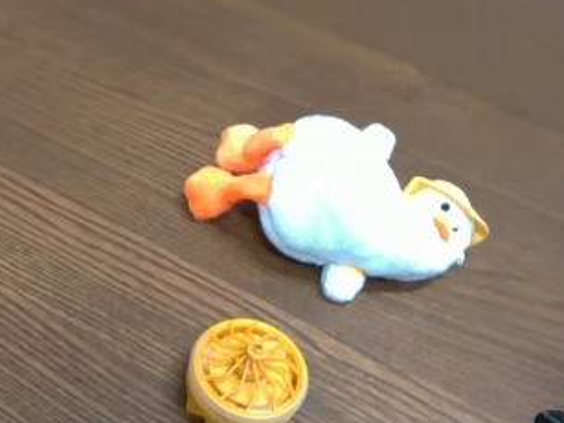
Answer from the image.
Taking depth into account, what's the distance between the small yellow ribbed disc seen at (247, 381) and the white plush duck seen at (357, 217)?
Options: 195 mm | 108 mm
108 mm
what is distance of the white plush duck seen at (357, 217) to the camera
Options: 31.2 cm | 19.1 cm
31.2 cm
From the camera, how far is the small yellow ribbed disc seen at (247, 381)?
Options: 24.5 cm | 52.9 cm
24.5 cm
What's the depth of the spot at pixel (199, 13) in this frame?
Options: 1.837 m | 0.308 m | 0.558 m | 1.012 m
0.558 m
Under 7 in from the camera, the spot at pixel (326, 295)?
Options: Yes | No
No
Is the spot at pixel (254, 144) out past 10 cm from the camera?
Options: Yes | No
Yes
